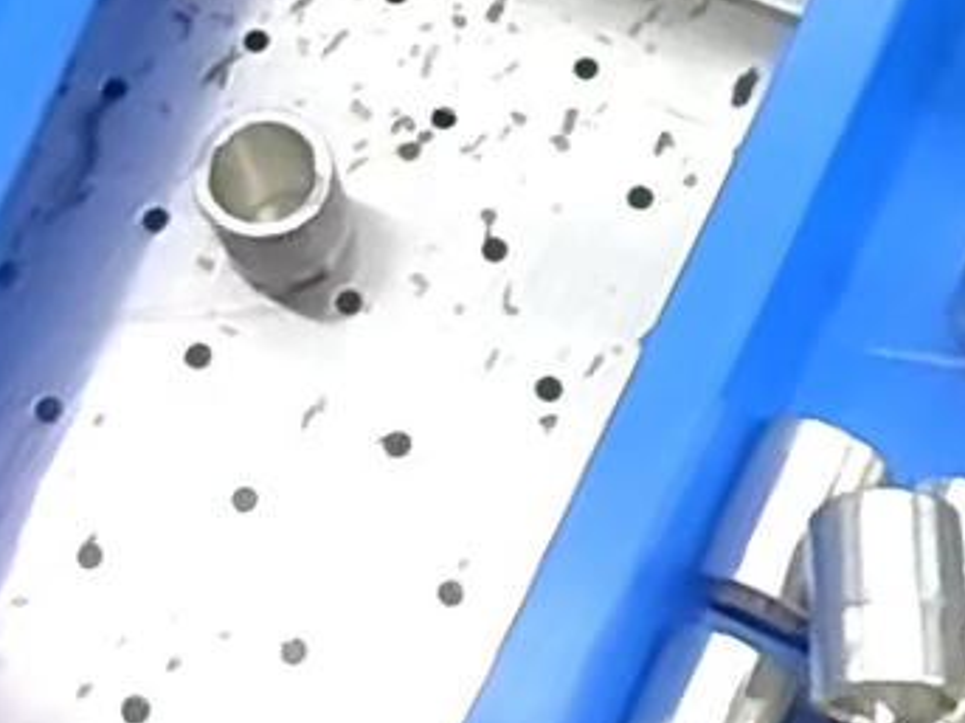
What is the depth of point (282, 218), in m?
0.311
